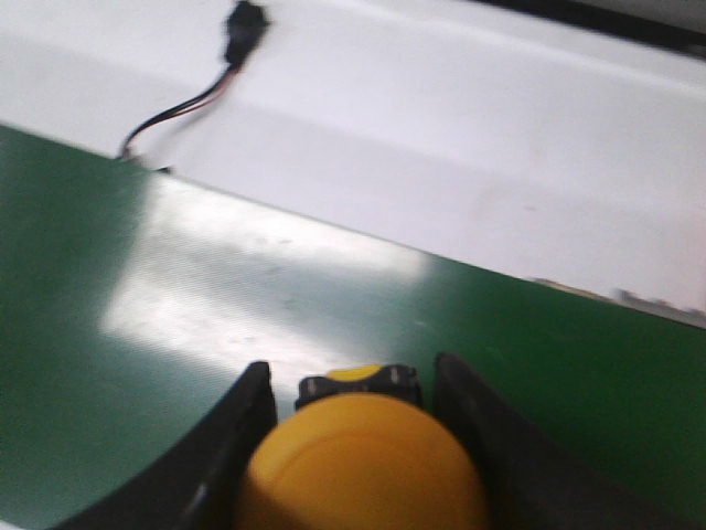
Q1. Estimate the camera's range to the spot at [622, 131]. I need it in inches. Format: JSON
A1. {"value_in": 12.2}

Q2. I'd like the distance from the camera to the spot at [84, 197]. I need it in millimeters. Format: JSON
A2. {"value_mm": 240}

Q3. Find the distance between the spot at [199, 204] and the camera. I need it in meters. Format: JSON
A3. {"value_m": 0.237}

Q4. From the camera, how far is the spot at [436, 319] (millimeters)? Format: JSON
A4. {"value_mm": 219}

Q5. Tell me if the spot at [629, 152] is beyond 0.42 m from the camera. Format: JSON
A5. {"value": false}

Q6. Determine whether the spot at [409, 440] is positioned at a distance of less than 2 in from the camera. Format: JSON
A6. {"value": false}

